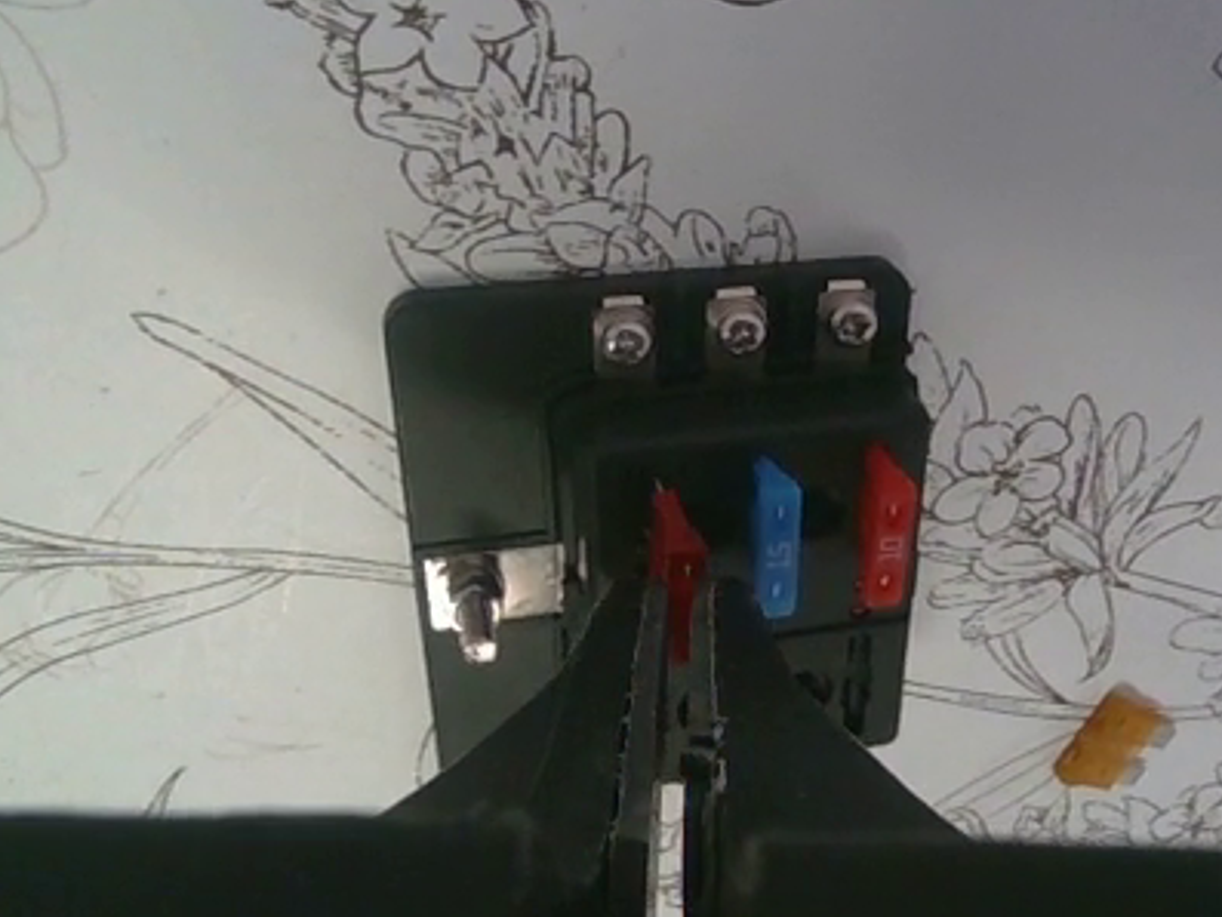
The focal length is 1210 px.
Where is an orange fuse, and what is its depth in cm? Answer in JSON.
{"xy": [1128, 727], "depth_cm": 21.8}
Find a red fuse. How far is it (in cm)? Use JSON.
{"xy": [888, 506], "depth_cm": 15.9}
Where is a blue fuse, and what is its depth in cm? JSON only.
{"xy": [780, 496], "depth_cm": 15.3}
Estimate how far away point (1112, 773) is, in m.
0.222
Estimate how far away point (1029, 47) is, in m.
0.158
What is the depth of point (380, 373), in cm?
15.9
